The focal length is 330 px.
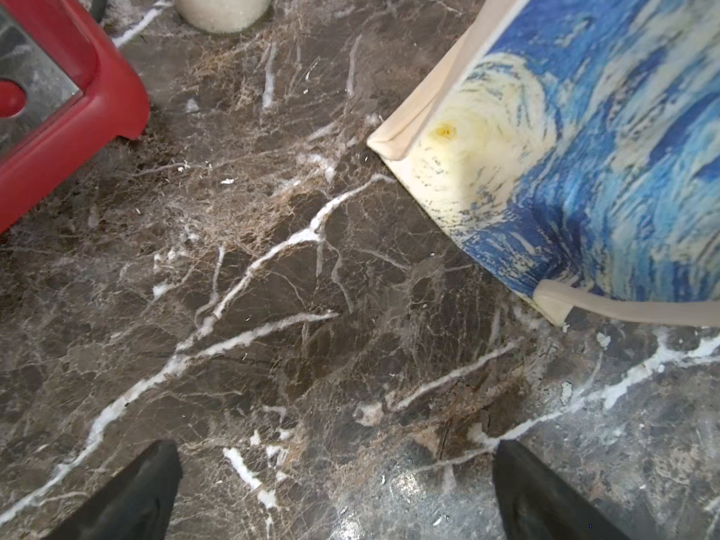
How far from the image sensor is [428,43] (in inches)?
8.69

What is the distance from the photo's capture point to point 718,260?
0.130 m

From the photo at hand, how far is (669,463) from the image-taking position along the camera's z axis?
0.682 feet

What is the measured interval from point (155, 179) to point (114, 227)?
3.4 cm

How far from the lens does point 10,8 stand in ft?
0.349

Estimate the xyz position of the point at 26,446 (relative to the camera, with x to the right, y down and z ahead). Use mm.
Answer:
(-173, 85, 156)

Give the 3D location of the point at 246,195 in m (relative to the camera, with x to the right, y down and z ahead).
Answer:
(-0.068, -0.042, 0.190)

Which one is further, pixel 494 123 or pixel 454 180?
pixel 454 180

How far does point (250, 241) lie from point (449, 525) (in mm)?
186

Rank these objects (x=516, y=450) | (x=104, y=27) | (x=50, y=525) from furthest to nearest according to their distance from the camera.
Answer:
1. (x=104, y=27)
2. (x=50, y=525)
3. (x=516, y=450)

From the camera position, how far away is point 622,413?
0.207 m

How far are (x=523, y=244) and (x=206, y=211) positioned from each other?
186 mm

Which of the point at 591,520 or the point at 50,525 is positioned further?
the point at 50,525

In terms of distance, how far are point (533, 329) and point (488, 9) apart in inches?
6.32

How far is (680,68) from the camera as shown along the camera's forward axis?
4.40 inches

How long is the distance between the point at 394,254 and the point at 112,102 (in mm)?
165

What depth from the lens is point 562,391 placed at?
203mm

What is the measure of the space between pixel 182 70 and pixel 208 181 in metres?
0.069

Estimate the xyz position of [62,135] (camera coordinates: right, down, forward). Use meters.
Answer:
(-0.138, -0.058, 0.142)

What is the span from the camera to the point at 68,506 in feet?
0.512

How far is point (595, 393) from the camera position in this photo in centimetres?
20.6

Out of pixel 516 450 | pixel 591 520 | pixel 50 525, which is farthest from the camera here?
pixel 50 525
